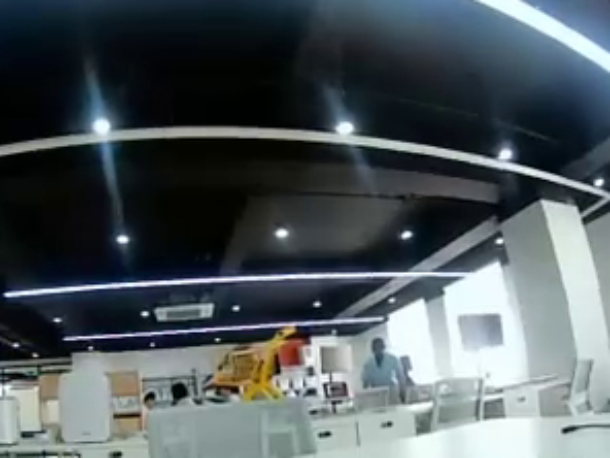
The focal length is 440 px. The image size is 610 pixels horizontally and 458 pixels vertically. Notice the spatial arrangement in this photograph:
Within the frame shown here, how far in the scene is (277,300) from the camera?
5.942 m

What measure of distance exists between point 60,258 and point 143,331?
1511mm

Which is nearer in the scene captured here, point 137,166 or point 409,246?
point 137,166

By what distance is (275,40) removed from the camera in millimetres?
2561

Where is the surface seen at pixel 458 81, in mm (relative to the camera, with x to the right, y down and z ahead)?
(1166, -1156, 3032)

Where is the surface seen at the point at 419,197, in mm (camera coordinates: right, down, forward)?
(1240, -382, 4635)

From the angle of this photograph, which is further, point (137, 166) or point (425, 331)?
point (425, 331)

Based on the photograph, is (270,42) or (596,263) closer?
(270,42)

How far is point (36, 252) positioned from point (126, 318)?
5.280 feet

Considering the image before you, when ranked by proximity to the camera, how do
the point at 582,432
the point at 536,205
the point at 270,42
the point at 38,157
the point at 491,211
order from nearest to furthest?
the point at 582,432
the point at 270,42
the point at 38,157
the point at 536,205
the point at 491,211

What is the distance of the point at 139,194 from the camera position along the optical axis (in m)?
3.816

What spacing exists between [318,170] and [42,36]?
2.523 m

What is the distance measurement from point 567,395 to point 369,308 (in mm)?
3647

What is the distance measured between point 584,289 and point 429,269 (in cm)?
256.1

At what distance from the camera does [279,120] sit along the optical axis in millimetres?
3315

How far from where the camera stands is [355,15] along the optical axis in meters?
2.449

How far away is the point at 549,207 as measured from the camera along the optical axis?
4235mm

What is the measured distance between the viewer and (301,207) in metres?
4.591

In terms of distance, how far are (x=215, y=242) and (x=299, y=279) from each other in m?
1.334

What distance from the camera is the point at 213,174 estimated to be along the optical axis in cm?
370.2

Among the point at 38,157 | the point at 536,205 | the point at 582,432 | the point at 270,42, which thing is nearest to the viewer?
the point at 582,432

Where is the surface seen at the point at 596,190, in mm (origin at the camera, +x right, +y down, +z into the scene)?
(3311, -645, 4146)

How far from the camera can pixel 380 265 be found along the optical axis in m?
6.174
